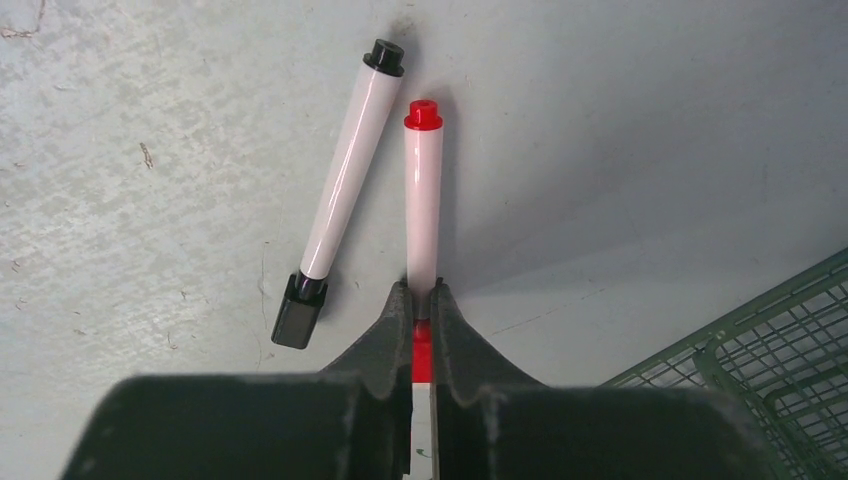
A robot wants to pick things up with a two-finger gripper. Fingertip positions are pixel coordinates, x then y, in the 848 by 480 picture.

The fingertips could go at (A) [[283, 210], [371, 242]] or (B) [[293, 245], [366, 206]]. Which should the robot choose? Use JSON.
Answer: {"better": "A", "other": "slips"}

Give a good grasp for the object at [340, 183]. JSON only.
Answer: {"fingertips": [[278, 198], [385, 230]]}

